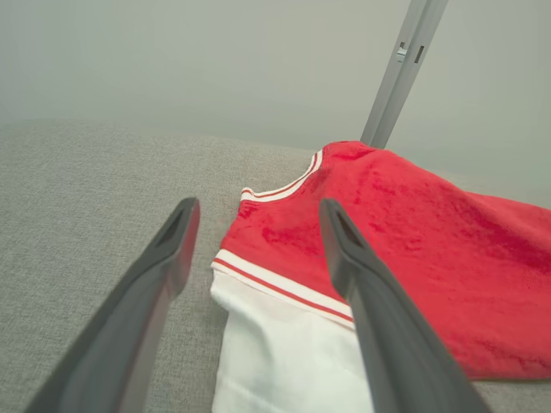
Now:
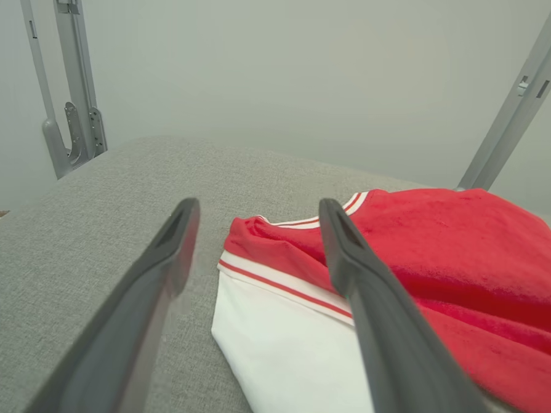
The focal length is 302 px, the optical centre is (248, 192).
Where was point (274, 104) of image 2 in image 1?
[171, 82]
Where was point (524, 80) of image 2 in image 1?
[402, 47]
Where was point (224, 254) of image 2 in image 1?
moved
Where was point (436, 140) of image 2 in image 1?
[331, 109]
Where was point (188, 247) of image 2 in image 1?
on the gripper
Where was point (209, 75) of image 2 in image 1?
[95, 53]
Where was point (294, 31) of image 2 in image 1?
[180, 1]
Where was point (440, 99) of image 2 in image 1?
[330, 69]
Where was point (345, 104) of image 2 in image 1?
[243, 79]
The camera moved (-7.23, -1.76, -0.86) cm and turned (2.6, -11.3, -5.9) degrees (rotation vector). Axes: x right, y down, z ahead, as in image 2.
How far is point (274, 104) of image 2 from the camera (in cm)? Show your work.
In image 1: (171, 82)
Lens distortion: small
Without the rotation = (171, 82) rotated by (-2.6, 11.3, 5.9) degrees = (243, 96)
Shift in x = 243 - 274 = -31 px
Pixels from centre = 243 - 248 = -5 px
Depth = (focal length * move right - pixels from centre * move ahead) / shift = (302 * (-7.23) - (-5) * (-0.86)) / (-31) = (-2183.46 - 4.3) / (-31) = -2187.76 / (-31) = 70.6 cm
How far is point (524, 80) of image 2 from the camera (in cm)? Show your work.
In image 1: (402, 47)
Lens distortion: too large to triangulate
Estimated depth ≈ 55.8 cm
